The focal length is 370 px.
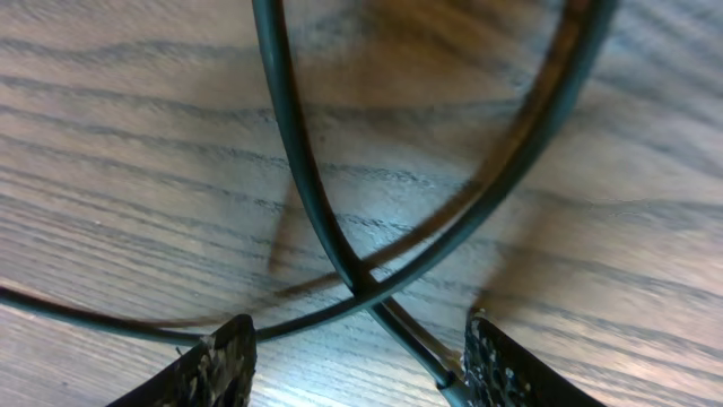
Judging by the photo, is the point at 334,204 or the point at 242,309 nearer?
the point at 334,204

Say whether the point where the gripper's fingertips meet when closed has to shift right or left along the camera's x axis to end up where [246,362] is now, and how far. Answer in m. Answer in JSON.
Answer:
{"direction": "left", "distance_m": 0.028}

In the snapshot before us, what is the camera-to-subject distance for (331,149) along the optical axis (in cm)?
7.6

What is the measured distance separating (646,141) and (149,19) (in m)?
0.093

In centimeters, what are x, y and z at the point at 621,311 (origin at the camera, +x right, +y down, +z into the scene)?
(6.2, 2.6, 8.7)

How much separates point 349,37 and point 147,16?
0.039 metres

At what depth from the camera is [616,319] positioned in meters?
0.088

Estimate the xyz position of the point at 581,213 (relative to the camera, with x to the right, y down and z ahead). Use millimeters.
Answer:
(45, 2, 74)

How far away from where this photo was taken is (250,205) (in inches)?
3.48

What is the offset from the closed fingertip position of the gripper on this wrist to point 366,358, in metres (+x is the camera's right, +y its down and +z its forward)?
(0.002, 0.014, 0.019)

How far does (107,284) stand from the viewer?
0.117 m

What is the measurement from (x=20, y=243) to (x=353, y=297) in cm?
10.6

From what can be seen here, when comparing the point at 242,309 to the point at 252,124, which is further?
the point at 242,309

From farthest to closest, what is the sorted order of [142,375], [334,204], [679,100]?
[142,375] > [334,204] > [679,100]

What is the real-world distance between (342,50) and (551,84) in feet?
0.120

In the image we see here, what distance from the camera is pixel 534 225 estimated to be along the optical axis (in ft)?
0.256

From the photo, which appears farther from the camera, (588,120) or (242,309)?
(242,309)

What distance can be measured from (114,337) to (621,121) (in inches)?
6.59

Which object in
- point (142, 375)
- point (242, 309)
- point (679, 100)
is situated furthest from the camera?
point (142, 375)

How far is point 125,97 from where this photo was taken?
7.8 centimetres

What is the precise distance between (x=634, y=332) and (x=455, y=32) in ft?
0.278

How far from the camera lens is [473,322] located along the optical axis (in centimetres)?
8.9

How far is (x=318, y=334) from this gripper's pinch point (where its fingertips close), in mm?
21

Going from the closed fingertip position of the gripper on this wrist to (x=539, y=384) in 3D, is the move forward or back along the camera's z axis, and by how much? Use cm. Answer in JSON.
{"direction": "back", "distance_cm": 3.5}

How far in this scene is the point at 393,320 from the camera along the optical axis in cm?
10.0

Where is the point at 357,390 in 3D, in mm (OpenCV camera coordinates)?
(-2, 64, 125)

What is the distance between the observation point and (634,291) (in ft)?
0.272
